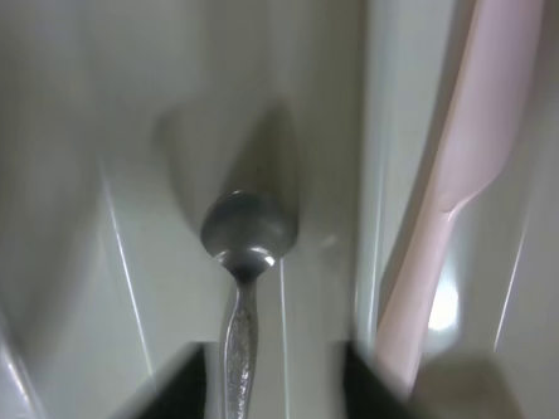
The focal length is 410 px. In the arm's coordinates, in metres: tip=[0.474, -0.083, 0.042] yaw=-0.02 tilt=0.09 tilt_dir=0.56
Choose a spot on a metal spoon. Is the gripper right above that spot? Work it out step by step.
Metal spoon: at (247, 228)
Where the gripper would land: (266, 279)
Gap right in the picture ≈ -0.006 m
Gap up in the picture ≈ 0.018 m
Picture right, in the arm's axes = (cos(yaw), sin(yaw)) = (cos(-0.02), sin(-0.02)) = (1.000, -0.020)
Picture up, in the arm's axes = (-sin(yaw), cos(yaw)) = (0.020, 1.000)
Move = gap right * picture right + gap up * picture up = -0.006 * (1.000, -0.020) + 0.018 * (0.020, 1.000) = (-0.006, 0.018) m
Target = tip + move = (0.474, -0.083) + (-0.006, 0.018) = (0.468, -0.065) m
Length of the move = sqrt((-0.006)^2 + 0.018^2) = 0.019 m
Lined up (within 0.02 m)? 0.019 < 0.02, so yes
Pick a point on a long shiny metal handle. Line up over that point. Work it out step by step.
Long shiny metal handle: at (242, 327)
Where the gripper would land: (266, 279)
Gap right in the picture ≈ -0.008 m
Gap up in the picture ≈ -0.026 m
Picture right, in the arm's axes = (cos(yaw), sin(yaw)) = (cos(-0.02), sin(-0.02)) = (1.000, -0.020)
Picture up, in the arm's axes = (-sin(yaw), cos(yaw)) = (0.020, 1.000)
Move = gap right * picture right + gap up * picture up = -0.008 * (1.000, -0.020) + (-0.026) * (0.020, 1.000) = (-0.009, -0.026) m
Target = tip + move = (0.474, -0.083) + (-0.009, -0.026) = (0.465, -0.109) m
Length of the move = sqrt((-0.009)^2 + (-0.026)^2) = 0.028 m
Lined up to begin with (within 0.02 m)? 0.028 >= 0.02, so no
